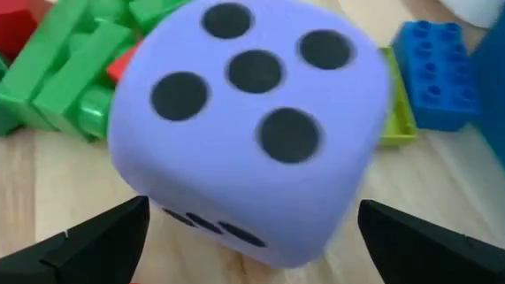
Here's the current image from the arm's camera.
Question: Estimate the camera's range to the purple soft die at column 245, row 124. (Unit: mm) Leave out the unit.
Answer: 77

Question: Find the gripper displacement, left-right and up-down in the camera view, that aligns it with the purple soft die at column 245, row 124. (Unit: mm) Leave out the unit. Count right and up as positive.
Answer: -6, +38

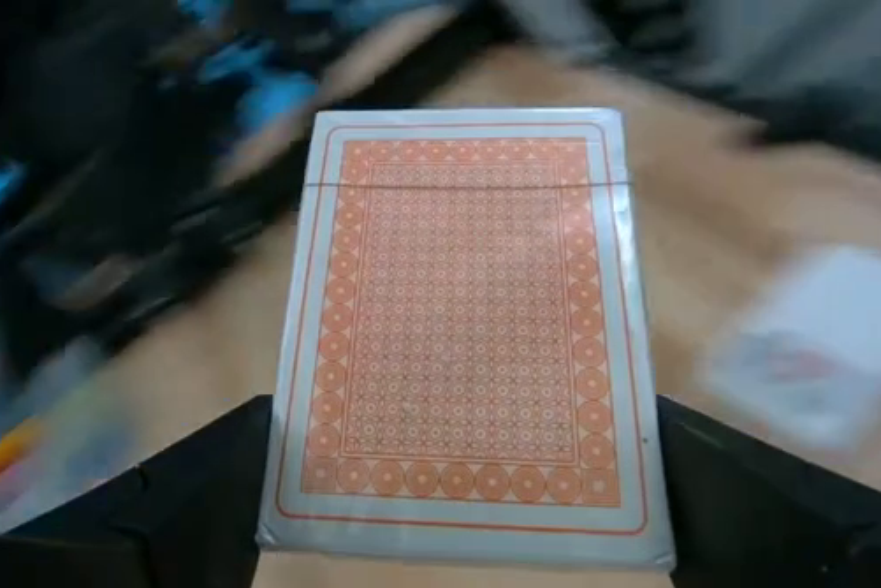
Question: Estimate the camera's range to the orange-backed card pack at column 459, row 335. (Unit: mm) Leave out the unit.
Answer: 99

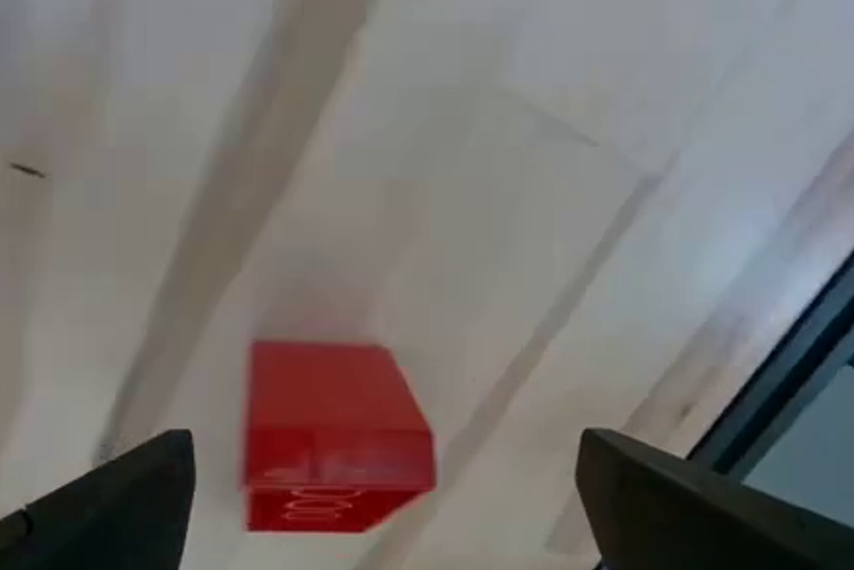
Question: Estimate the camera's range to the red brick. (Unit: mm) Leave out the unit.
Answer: 106

